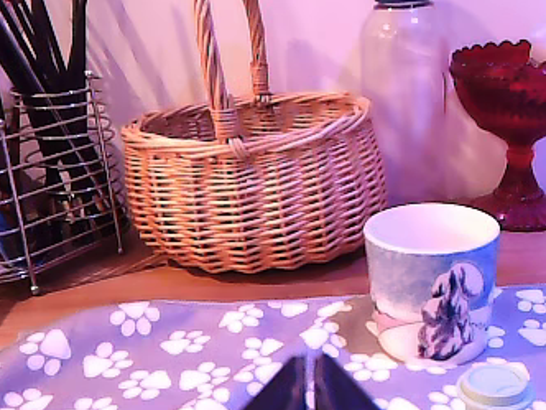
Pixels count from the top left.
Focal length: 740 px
Prompt: what depth is the spot at pixel <388, 272> at
A) 270mm B) 106mm C) 169mm D) 431mm
Response: D) 431mm

Prompt: Tell me the distance between the camera and the coffee cup located at <433, 279>.
A) 414mm B) 803mm C) 214mm D) 110mm
Response: A) 414mm

Prompt: How far is the spot at pixel <232, 359> from me, looking through this camera?
A) 224mm B) 485mm C) 2278mm D) 1051mm
Response: B) 485mm

Prompt: Would the spot at pixel <180, 13> be farther from the viewpoint than the spot at pixel <344, 150>?
A) No B) Yes
Response: B) Yes

Prompt: What margin of depth does the spot at pixel <122, 17> have over the spot at pixel <402, 397>?
A) 536mm B) 279mm
Response: B) 279mm

Prompt: What is the direct line distance between the coffee cup located at <433, 279> and the spot at pixel <344, 150>?
A) 684mm B) 348mm C) 177mm
Response: C) 177mm

